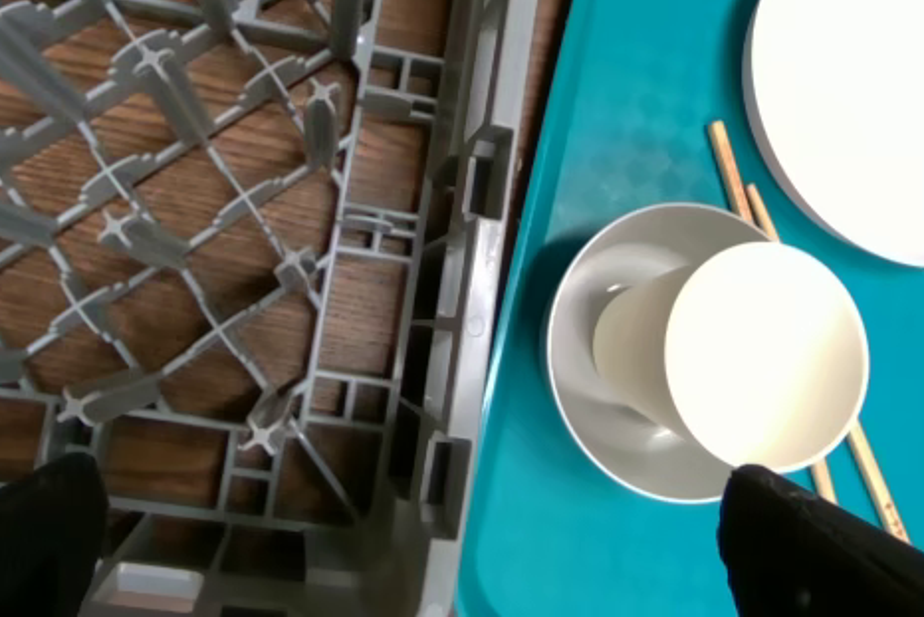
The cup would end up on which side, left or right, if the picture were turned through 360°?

Right

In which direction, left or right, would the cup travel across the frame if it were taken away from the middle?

Right

